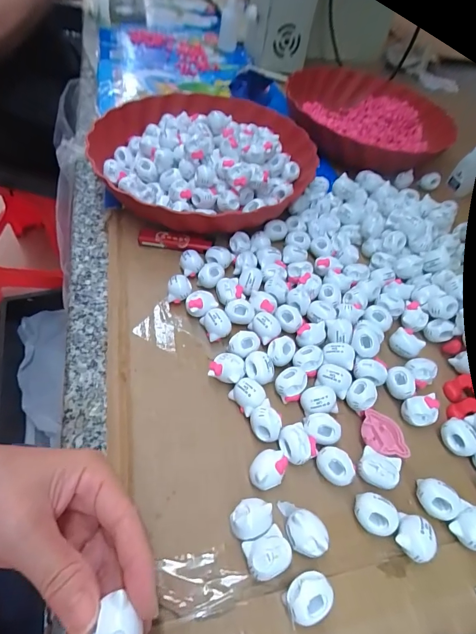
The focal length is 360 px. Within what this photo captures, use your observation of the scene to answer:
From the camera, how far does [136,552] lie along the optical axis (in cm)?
17.3

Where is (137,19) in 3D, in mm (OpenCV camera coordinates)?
(-197, -585, 707)

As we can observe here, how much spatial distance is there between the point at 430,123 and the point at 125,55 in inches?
20.17

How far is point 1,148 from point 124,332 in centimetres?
70.4

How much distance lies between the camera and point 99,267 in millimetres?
350

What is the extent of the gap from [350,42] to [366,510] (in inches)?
34.05

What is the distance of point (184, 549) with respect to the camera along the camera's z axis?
21.7 centimetres

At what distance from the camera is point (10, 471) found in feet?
0.587

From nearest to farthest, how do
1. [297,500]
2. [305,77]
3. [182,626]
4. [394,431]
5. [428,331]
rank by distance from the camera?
[182,626]
[297,500]
[394,431]
[428,331]
[305,77]

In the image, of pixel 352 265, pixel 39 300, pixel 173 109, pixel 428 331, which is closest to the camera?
pixel 428 331

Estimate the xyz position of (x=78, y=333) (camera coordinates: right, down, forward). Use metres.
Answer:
(-0.134, 0.014, 0.305)

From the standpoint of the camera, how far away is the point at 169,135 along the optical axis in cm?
39.0

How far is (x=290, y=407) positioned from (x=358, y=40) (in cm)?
81.3

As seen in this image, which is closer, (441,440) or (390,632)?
(390,632)

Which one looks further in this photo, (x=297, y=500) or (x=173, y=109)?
(x=173, y=109)

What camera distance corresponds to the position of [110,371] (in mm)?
284

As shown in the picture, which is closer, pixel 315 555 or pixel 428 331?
pixel 315 555

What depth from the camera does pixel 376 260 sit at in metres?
0.369

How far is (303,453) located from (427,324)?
172mm

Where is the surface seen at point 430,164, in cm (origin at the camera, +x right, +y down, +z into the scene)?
(26.0, -20.6, 48.8)

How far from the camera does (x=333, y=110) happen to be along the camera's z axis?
570 mm

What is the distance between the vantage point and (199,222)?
0.336 meters

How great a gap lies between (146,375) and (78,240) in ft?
0.574
